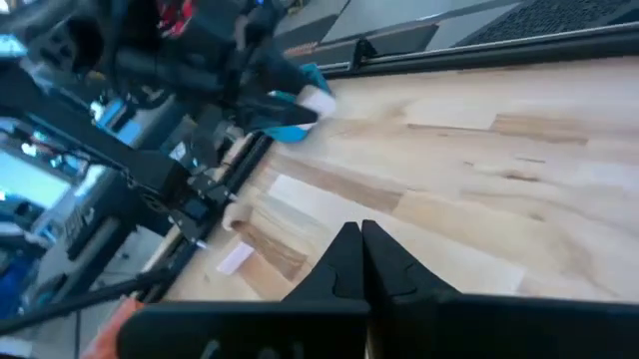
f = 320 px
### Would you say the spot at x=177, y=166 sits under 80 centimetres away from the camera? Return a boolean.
true

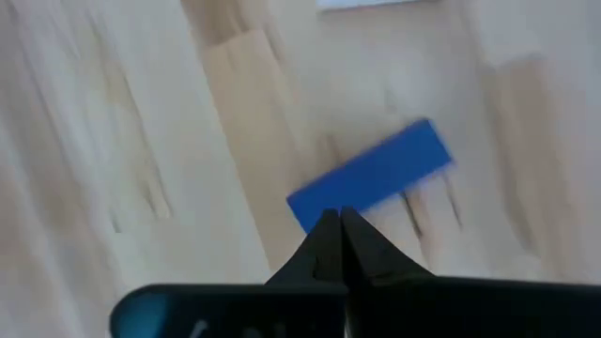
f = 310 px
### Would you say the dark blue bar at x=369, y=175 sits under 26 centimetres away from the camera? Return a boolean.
true

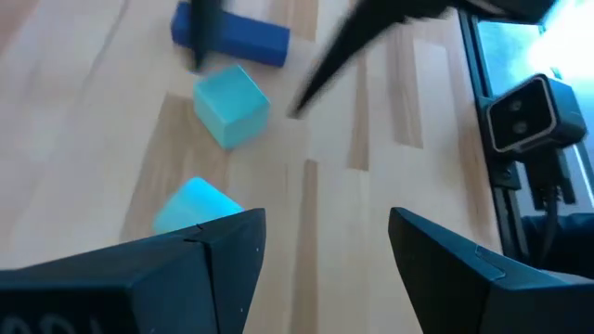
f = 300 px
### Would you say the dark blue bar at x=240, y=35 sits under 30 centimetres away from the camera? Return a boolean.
true

